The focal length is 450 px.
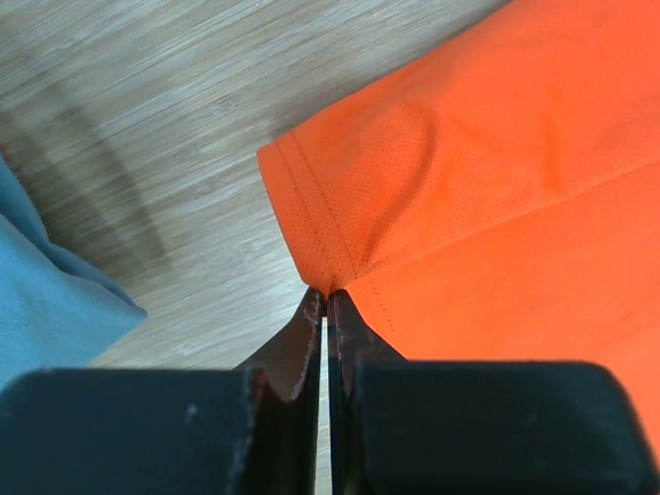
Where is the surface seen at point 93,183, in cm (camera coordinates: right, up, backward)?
(-10.6, 2.9, -20.0)

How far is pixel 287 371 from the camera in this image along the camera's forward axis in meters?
0.081

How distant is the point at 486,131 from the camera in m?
0.155

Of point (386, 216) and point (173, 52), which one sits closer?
point (386, 216)

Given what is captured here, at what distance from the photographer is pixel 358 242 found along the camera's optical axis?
0.501ft

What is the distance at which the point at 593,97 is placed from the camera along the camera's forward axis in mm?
156

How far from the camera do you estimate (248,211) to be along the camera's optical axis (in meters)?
0.199

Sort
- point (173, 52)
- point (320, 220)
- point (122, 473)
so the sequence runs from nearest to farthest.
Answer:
point (122, 473) → point (320, 220) → point (173, 52)

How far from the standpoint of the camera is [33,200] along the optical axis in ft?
0.673

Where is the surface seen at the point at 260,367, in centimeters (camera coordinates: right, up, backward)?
(-1.3, -2.2, -8.2)

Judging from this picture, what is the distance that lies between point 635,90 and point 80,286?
8.44 inches

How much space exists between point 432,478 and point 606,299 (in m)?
0.206

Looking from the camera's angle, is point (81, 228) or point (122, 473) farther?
point (81, 228)

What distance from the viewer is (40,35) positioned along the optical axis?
18.0 cm

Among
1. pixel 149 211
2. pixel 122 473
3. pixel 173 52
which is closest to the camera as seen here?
pixel 122 473

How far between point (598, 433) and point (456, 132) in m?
0.136

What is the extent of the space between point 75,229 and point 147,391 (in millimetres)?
205

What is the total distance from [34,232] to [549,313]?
22.2cm

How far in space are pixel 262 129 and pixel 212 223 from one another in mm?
48

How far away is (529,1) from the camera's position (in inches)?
6.16

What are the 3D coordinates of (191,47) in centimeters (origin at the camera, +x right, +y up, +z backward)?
(-5.5, 8.0, -17.8)

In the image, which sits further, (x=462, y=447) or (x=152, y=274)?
(x=152, y=274)

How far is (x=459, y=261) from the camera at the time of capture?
0.187 metres
